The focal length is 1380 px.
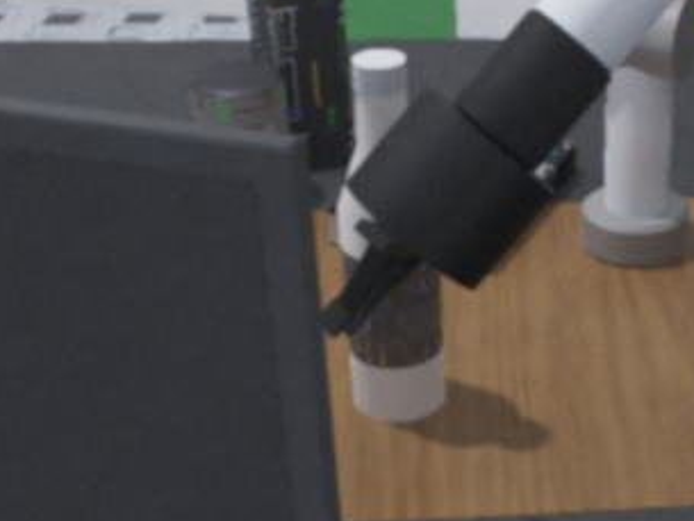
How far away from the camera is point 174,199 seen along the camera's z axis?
313mm

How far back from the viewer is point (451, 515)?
79.1cm

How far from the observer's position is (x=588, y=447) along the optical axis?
83.6 cm

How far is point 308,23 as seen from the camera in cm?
115.3

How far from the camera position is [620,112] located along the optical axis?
0.99 meters

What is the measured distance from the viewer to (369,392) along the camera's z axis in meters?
0.87

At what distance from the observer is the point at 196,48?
1.50m

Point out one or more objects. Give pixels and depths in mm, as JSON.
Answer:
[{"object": "box", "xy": [303, 44], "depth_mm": 1160}]
